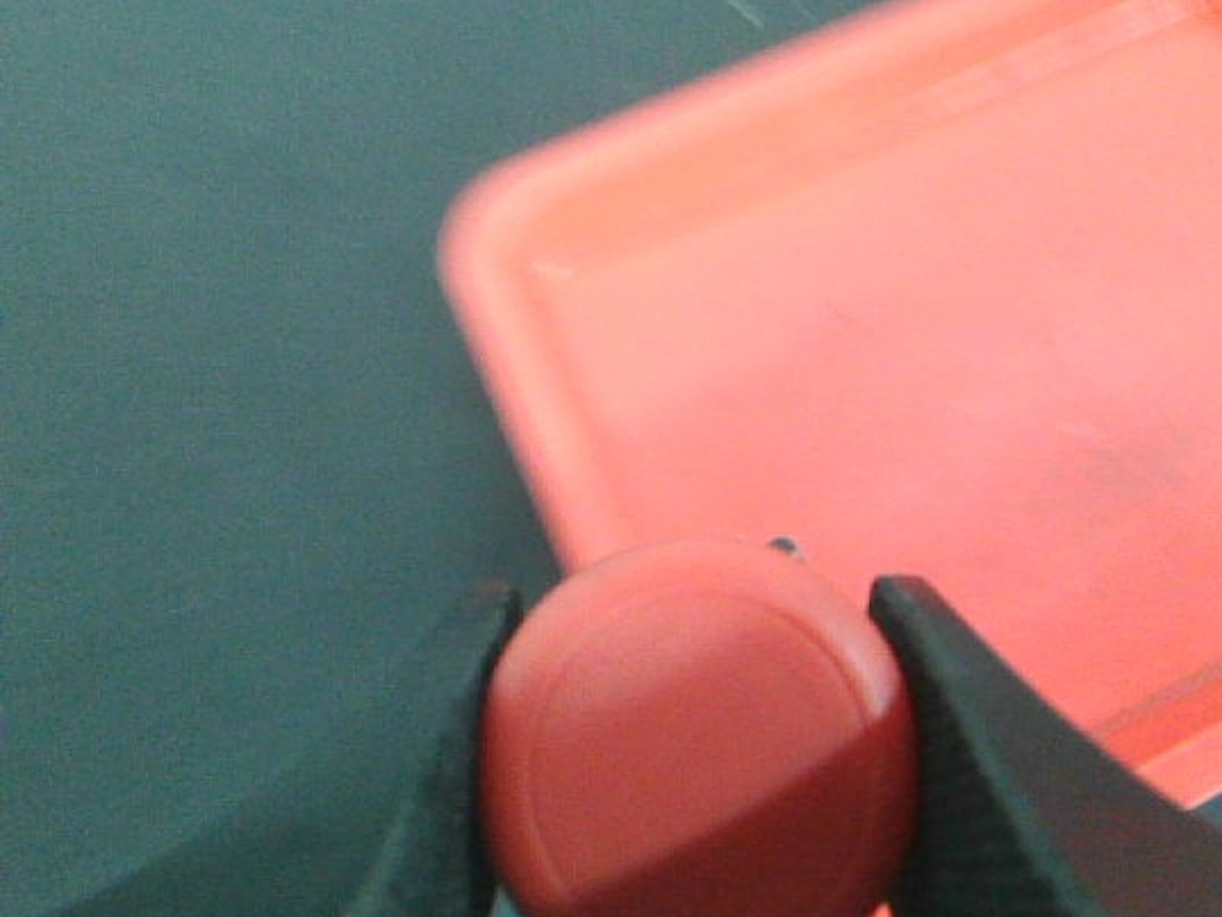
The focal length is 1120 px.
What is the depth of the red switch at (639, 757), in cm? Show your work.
Physical size ≈ 3.3 cm
Edge pixels: (481, 757), (913, 757)
Size in the image = 913 − 481 = 432 px
Distance = focal length × physical size / size in the image = 1120 × 3.3 / 432 = 8.6 cm
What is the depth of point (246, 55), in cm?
44.3
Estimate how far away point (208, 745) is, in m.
0.334
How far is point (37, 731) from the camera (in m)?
0.339
